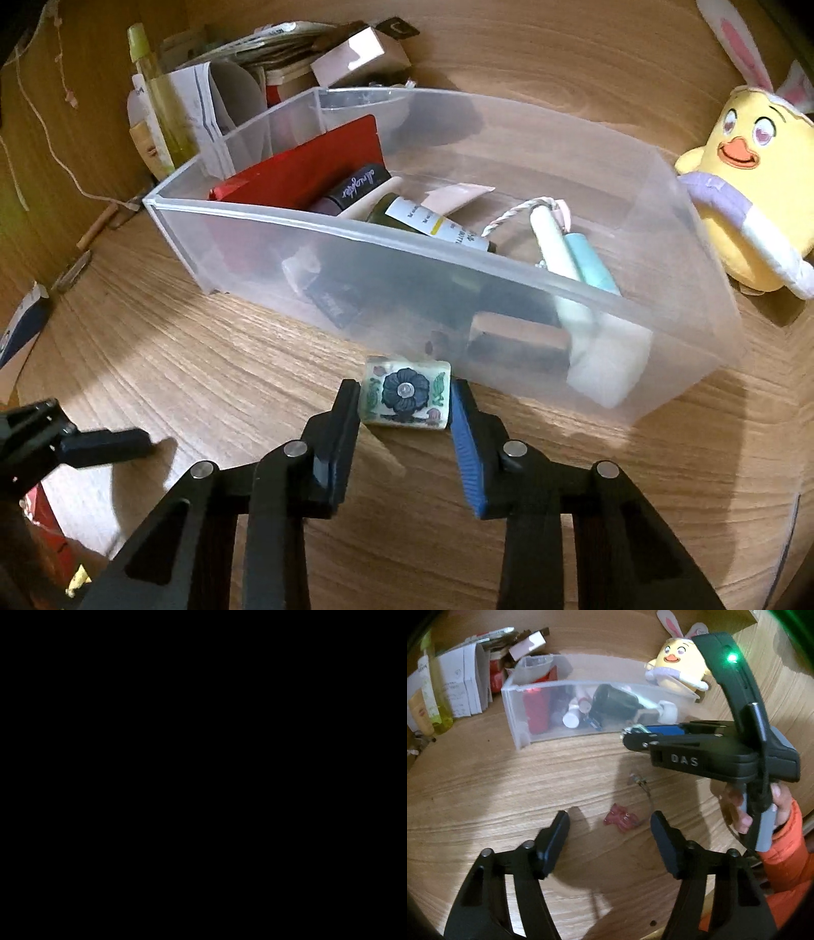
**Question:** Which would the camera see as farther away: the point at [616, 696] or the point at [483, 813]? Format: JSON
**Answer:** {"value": "point at [616, 696]"}

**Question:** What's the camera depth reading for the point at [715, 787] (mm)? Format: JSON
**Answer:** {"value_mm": 185}

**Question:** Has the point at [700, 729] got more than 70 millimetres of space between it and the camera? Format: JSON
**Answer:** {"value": true}

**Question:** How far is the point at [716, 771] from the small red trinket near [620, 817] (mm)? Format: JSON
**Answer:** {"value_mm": 88}

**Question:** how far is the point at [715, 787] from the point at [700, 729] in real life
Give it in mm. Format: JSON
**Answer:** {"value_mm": 89}

